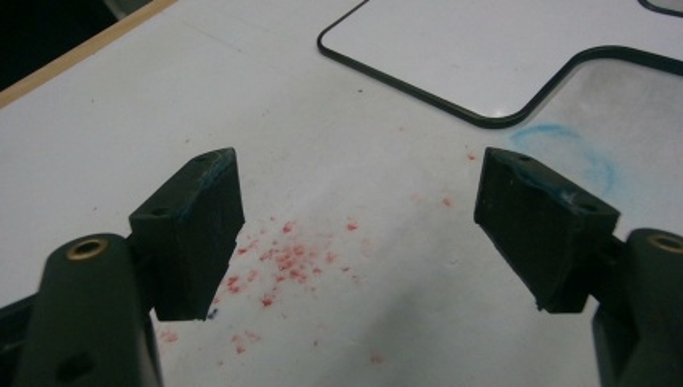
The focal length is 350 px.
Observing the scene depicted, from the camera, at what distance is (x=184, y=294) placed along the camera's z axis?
7.7 cm

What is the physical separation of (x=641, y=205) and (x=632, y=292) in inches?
4.19

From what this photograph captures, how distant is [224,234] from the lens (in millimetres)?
96

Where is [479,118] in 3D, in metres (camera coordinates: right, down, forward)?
(0.072, -0.039, 0.182)

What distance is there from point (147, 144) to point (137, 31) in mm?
182

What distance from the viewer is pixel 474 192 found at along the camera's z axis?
0.533ft

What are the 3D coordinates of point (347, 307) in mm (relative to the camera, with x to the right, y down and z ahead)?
(2, 47, 146)

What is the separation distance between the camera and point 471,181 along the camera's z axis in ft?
0.545

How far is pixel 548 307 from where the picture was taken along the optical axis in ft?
0.267

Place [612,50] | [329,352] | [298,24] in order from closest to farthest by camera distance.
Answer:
1. [329,352]
2. [612,50]
3. [298,24]

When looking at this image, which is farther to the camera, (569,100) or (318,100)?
(318,100)

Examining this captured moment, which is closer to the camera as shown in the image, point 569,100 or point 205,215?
point 205,215

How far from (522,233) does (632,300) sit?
0.029 meters

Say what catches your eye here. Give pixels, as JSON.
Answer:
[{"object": "blue ring", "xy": [574, 153]}]

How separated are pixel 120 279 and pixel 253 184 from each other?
0.440 ft

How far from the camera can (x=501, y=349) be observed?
125 mm

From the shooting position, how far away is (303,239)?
0.169m

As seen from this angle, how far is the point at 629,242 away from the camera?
7.1 cm
